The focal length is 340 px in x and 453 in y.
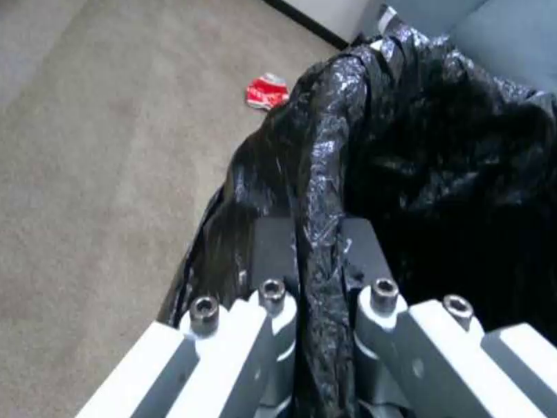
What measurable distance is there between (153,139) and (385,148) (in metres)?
0.644

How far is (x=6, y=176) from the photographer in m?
0.512

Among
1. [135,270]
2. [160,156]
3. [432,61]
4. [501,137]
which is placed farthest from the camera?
[160,156]

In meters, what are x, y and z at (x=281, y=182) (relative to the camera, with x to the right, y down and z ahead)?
(0.001, -0.007, 0.124)

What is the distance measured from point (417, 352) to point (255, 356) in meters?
0.032

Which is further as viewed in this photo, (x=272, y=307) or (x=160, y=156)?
(x=160, y=156)

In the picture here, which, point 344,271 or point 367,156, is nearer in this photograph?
point 344,271

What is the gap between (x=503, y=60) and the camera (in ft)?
4.713

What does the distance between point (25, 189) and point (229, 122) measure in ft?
1.649

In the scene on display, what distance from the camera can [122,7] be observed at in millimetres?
996

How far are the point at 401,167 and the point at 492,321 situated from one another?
4.34 inches

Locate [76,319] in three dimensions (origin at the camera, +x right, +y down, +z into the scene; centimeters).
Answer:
(-27.1, 11.1, 44.5)

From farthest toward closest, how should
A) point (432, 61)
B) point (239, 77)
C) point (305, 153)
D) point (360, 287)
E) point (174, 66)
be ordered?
point (239, 77), point (174, 66), point (432, 61), point (305, 153), point (360, 287)

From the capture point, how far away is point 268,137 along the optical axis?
0.136m

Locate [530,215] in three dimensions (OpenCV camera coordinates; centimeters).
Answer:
(15.2, 0.3, 20.2)

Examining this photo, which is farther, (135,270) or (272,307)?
(135,270)

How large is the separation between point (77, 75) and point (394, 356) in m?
0.833

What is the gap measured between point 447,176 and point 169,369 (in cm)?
18.2

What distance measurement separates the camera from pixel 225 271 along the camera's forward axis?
0.388 feet

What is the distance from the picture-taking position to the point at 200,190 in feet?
2.305

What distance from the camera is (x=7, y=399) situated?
0.364 m

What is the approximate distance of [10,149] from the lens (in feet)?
1.777

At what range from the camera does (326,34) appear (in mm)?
1910
